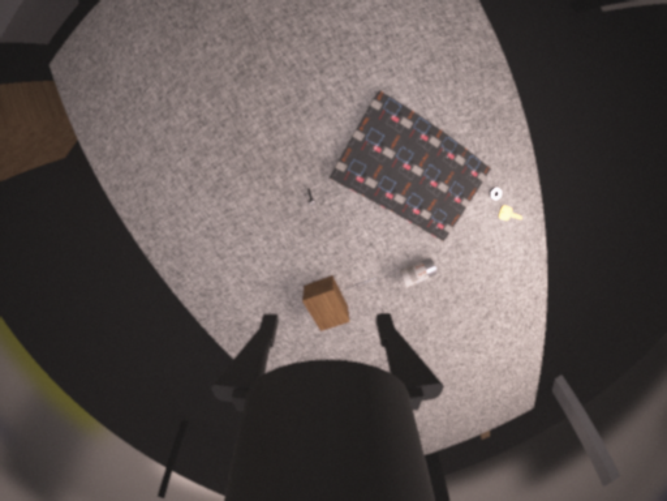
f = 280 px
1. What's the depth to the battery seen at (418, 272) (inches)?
18.4 in
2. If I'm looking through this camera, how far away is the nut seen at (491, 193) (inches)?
16.7 in
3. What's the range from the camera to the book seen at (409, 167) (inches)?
15.9 in
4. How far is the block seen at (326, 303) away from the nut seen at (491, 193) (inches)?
13.7 in
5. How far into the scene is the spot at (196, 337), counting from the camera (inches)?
61.2 in
